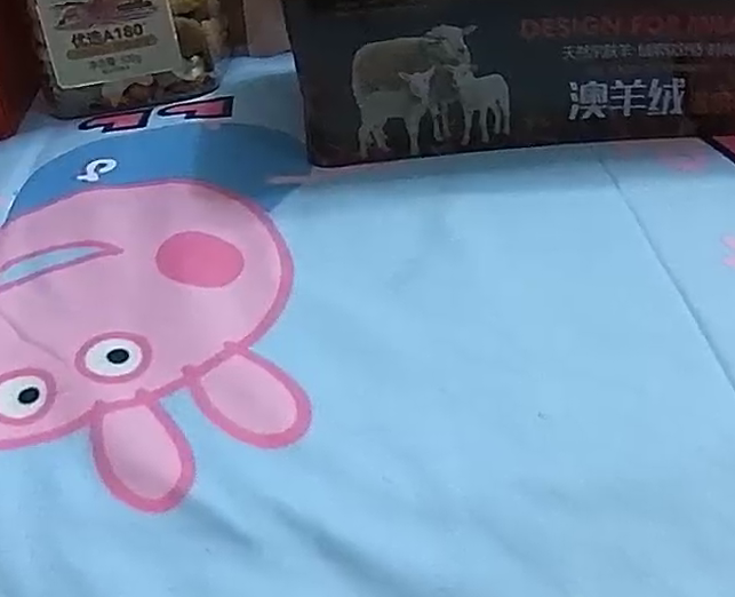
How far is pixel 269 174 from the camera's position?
33.5cm

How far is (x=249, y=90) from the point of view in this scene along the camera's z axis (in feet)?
1.362

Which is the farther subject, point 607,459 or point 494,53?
point 494,53

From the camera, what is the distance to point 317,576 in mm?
186

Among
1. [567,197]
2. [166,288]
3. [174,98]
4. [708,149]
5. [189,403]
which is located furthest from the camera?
[174,98]

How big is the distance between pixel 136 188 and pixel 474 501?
20.7 cm

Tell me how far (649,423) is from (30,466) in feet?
0.553

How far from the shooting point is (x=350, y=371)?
24.0 centimetres

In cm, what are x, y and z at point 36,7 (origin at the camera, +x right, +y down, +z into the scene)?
(-15.8, -14.8, 38.2)

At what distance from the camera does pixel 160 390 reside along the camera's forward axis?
0.240 metres

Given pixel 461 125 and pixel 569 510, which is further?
pixel 461 125

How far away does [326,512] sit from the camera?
0.657ft

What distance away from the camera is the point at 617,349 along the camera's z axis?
9.39 inches

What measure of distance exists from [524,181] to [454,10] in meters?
0.069

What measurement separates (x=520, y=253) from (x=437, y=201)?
43 mm

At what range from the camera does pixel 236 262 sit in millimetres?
287

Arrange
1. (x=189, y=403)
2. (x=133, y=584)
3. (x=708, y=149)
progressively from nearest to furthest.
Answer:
(x=133, y=584) < (x=189, y=403) < (x=708, y=149)

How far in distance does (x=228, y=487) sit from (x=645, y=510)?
104 mm

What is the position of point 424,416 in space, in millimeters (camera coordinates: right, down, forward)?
(15, 31, 223)

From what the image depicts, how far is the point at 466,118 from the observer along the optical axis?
329 millimetres

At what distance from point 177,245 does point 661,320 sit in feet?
0.544

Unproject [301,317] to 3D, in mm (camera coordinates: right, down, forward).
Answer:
(-20, 6, 260)
